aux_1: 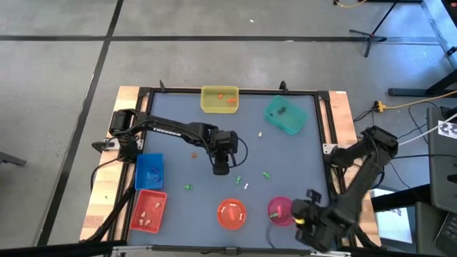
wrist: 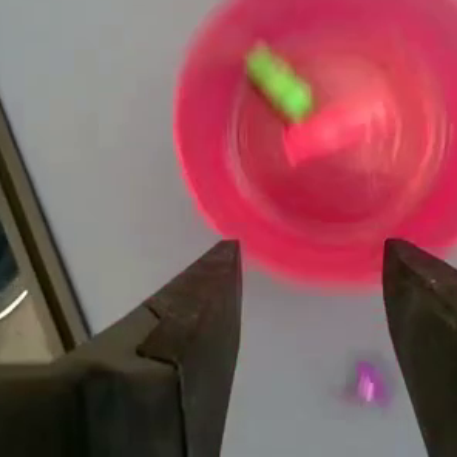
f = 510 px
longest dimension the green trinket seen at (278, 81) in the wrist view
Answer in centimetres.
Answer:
3.5
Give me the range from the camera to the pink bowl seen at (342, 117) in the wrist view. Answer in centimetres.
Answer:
21.5
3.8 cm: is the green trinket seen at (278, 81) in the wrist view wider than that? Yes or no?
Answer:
No.
